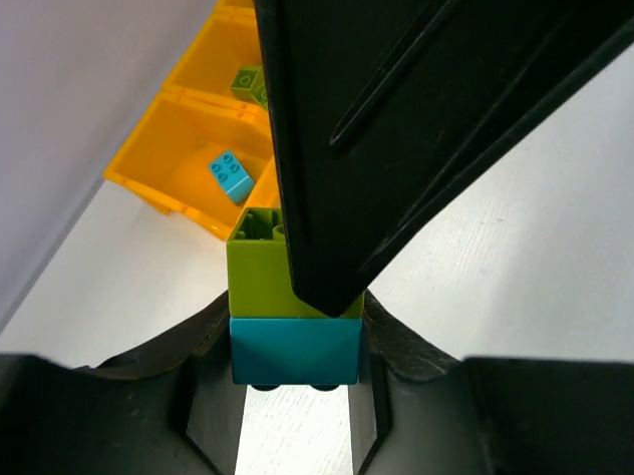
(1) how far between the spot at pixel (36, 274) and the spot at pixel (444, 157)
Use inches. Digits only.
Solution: 23.5
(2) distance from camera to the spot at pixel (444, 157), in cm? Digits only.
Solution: 7.0
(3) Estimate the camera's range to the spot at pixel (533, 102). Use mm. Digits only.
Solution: 63
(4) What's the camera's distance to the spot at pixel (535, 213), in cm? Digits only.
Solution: 35.9
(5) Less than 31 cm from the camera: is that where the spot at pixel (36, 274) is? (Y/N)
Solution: N
